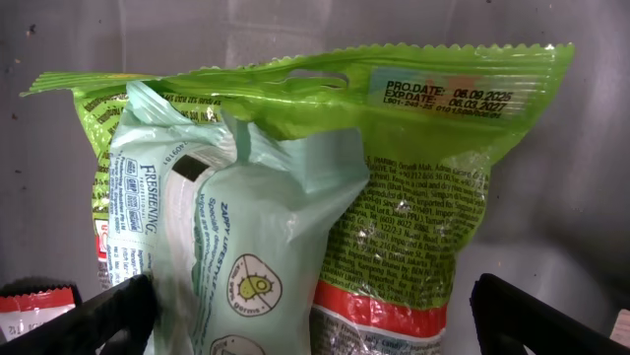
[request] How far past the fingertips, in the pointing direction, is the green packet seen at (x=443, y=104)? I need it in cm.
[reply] Approximately 1.4 centimetres.
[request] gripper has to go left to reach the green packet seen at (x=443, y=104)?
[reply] Nope.
